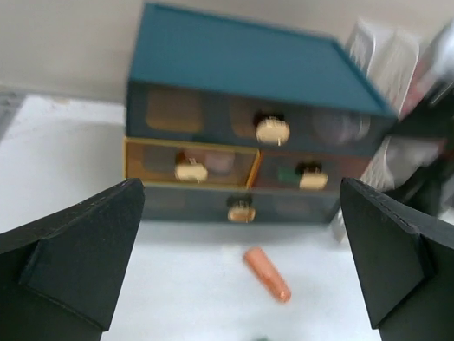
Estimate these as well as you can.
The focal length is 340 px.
Which object is smaller, the teal drawer box seen at (218, 80) or the gold drawer knob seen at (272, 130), in terms of real physical size? Answer: The gold drawer knob.
The location of the gold drawer knob seen at (272, 130): how do I move the teal drawer box seen at (218, 80) there, using the camera's left/right, up/down and forward/back? Measure in inches. Answer: 2.4 inches to the right, then 2.2 inches down, then 0.6 inches forward.
